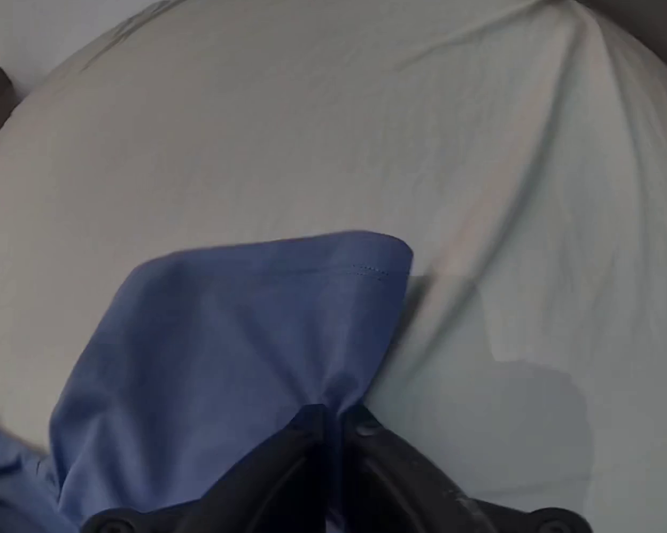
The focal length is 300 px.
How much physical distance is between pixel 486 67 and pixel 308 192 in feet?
0.645

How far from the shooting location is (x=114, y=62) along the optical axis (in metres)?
0.399

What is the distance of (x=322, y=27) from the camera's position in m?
0.272

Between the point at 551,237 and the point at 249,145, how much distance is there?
0.612 feet

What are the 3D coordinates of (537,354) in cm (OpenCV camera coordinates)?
(9.0, 3.8, 11.0)

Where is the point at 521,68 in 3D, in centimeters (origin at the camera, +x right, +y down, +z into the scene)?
(16.5, -17.8, 19.8)

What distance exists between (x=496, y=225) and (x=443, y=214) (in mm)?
27

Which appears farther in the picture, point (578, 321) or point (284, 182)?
point (284, 182)

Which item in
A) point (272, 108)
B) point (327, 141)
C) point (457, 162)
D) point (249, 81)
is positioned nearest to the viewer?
point (457, 162)

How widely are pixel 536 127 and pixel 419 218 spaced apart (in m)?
0.121

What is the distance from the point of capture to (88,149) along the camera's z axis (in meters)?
0.241

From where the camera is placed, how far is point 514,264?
4.99 inches

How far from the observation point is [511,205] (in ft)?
0.452

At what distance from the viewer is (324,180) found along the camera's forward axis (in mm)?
161

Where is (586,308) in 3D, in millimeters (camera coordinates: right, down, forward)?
(122, 19, 112)

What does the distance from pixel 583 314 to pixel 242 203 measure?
0.187 metres

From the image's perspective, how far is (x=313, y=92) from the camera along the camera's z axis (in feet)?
0.671

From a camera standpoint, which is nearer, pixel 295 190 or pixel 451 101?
pixel 295 190

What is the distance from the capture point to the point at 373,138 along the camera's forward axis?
17.1 cm

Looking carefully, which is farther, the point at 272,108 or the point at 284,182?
the point at 272,108

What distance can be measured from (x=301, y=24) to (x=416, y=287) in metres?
0.344

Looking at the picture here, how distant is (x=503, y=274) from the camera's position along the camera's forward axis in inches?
4.98

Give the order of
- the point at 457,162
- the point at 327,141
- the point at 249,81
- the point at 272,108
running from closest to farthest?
the point at 457,162 < the point at 327,141 < the point at 272,108 < the point at 249,81
